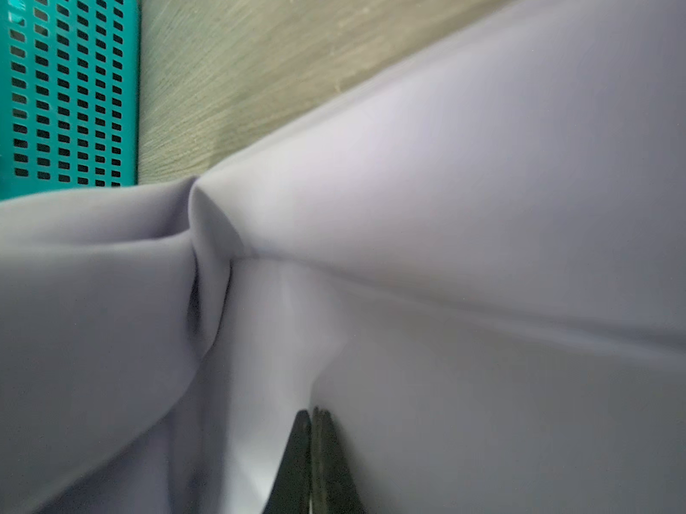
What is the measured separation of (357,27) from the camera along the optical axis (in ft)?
0.300

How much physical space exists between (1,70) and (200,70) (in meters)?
0.162

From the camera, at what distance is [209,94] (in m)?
0.166

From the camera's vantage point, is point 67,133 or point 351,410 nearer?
point 351,410

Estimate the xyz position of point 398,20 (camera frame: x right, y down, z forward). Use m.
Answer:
(0.015, -0.061, 0.082)

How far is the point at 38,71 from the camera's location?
209mm

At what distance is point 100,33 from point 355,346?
1.158 feet

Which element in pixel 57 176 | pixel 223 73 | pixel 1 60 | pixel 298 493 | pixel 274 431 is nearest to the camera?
pixel 298 493

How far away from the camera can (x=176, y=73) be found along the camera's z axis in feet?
0.677

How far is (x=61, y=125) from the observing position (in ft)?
0.753

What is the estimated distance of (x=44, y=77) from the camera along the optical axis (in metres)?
0.213

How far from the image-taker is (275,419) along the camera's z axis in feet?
0.352

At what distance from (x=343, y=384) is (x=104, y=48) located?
351mm

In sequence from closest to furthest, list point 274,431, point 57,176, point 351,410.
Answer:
point 351,410
point 274,431
point 57,176

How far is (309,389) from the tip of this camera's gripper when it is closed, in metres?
0.010

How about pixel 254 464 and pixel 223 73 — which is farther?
pixel 223 73

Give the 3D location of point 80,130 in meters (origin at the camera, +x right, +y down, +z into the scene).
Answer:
(-0.241, -0.109, 0.243)

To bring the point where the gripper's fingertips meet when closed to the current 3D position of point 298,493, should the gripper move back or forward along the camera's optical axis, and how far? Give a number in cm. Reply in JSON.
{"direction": "back", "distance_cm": 3.3}

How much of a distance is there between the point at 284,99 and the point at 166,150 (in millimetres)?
161

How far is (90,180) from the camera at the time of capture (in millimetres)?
251

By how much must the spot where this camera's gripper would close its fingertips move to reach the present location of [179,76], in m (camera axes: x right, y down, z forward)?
(-0.110, -0.175, 0.108)

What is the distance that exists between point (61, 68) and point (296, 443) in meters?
0.334

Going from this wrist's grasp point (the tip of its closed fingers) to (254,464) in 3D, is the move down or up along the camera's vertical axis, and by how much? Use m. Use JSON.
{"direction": "down", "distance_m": 0.029}

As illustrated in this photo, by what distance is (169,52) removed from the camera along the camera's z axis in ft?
0.707

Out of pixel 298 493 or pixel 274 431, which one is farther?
pixel 274 431

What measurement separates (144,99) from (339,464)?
1.109ft

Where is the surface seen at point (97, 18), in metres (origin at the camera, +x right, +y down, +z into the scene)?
(-0.224, -0.205, 0.244)
